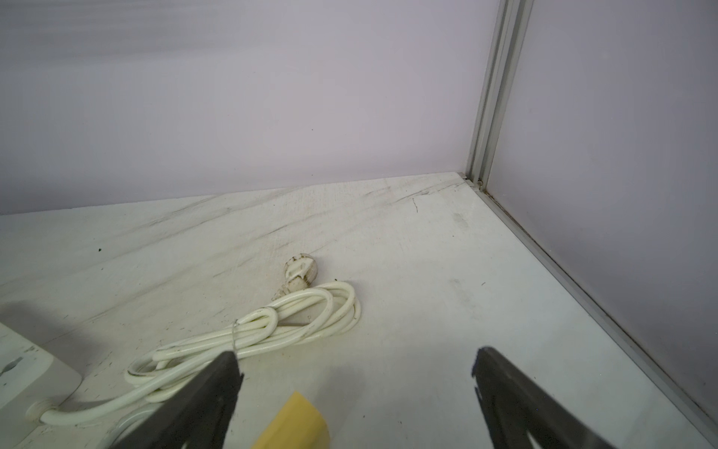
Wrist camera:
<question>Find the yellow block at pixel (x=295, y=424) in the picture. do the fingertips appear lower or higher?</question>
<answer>In the picture, the fingertips appear higher than the yellow block at pixel (x=295, y=424).</answer>
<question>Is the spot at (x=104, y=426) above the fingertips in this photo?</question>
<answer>No.</answer>
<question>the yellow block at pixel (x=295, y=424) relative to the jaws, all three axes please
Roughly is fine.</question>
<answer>The move is 3 centimeters to the left, 7 centimeters down and 2 centimeters forward.</answer>
